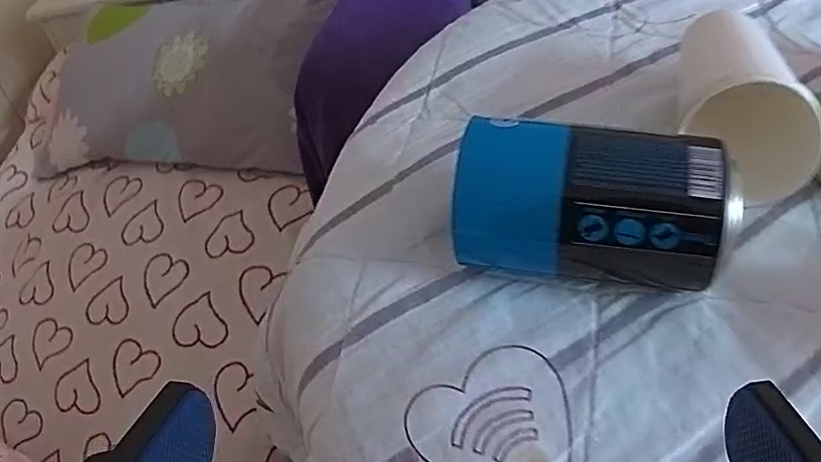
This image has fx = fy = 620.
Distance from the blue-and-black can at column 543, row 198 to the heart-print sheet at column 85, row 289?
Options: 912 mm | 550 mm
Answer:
912 mm
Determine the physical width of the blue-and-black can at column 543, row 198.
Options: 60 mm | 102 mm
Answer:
60 mm
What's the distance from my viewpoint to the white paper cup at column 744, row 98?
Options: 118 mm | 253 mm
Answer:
253 mm
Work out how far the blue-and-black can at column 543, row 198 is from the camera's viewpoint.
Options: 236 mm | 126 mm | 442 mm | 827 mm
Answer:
236 mm
